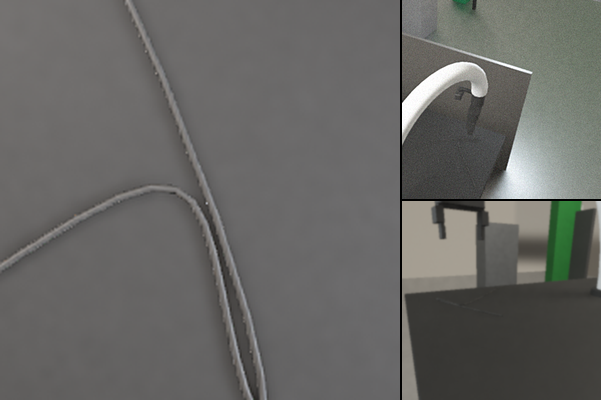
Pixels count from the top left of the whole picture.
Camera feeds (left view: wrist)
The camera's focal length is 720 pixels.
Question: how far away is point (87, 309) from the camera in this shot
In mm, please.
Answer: 276mm

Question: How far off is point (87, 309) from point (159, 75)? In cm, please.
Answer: 9.4cm

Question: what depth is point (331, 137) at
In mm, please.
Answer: 289mm

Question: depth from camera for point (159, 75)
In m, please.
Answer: 0.275m

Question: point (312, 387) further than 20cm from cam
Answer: yes

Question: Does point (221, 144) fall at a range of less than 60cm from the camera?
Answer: yes

